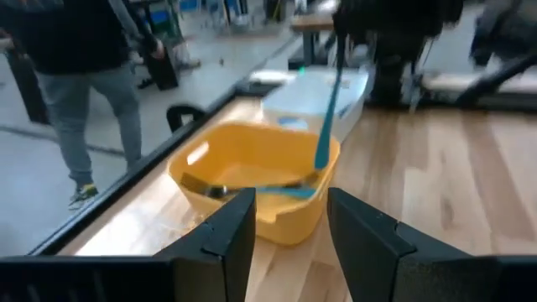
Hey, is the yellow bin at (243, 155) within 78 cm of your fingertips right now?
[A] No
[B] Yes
B

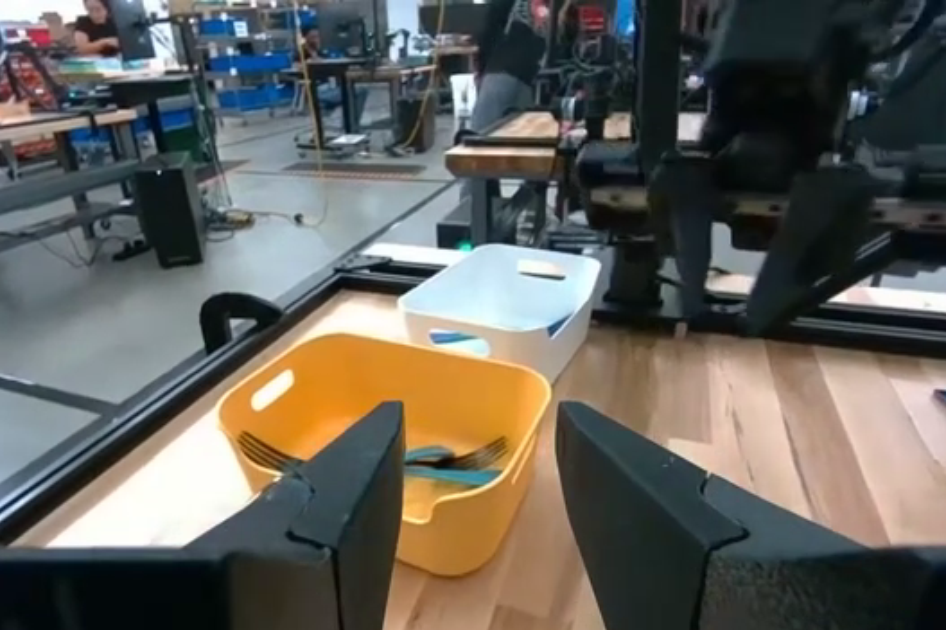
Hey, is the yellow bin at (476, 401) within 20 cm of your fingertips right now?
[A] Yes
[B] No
B

